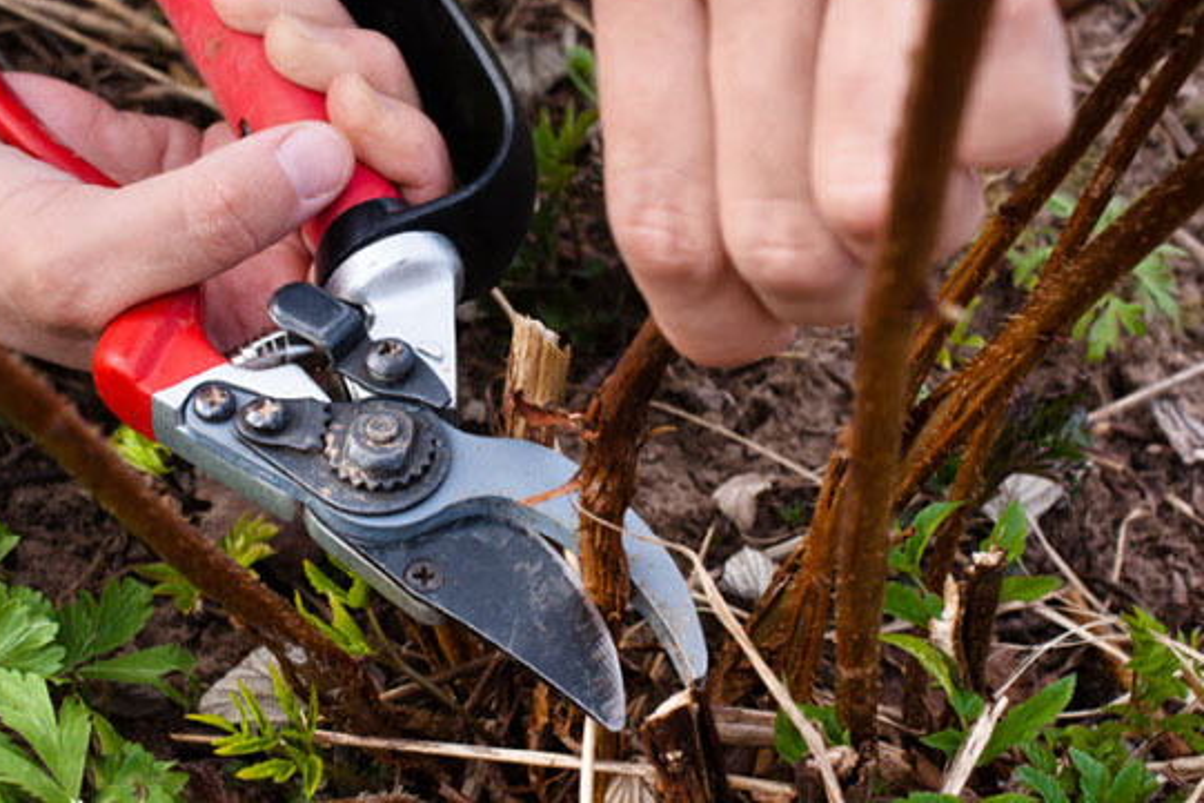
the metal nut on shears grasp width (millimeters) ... 24
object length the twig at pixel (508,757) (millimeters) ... 133
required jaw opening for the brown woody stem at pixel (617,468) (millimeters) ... 10
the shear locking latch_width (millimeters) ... 15
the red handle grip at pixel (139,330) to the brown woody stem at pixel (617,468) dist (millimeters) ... 141
